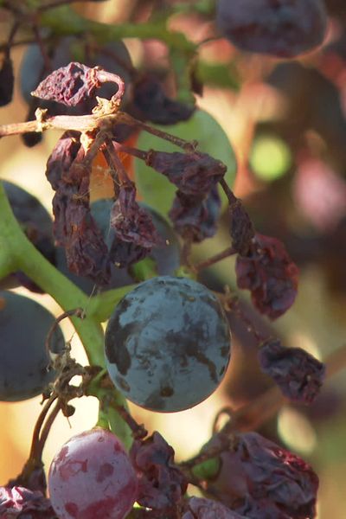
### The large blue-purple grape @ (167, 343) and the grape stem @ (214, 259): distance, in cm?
2.1

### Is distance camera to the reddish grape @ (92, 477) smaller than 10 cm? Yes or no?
No.

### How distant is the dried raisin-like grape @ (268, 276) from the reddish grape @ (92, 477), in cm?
3.7

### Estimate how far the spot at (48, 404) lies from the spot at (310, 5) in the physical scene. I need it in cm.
8.3

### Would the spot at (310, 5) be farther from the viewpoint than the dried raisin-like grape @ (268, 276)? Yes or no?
Yes.

